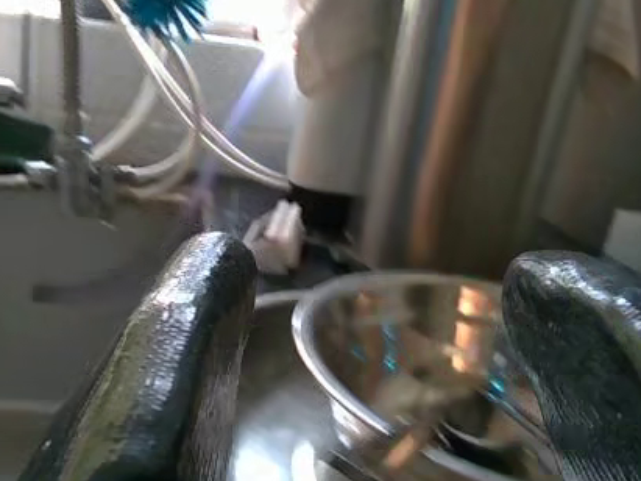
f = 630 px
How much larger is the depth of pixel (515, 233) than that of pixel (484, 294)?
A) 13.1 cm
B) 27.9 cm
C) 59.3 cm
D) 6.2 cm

A

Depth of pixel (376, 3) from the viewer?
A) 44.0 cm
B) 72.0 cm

A

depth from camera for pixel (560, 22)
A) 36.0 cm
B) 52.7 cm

A

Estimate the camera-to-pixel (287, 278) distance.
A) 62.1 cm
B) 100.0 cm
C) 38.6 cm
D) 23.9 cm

C

